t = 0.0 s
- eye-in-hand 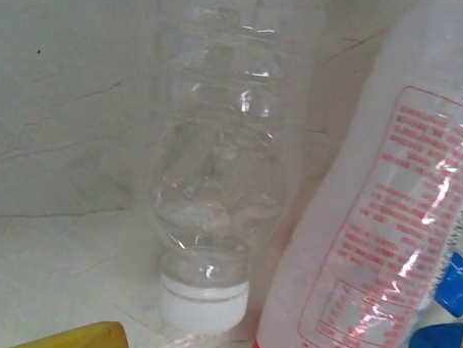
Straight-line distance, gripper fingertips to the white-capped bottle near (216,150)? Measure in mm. Roughly 86 mm
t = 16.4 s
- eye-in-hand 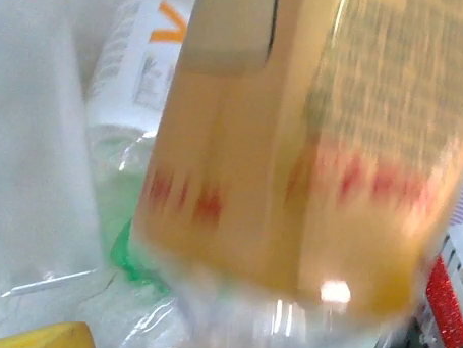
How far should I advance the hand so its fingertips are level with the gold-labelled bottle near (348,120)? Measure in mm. Roughly 7 mm
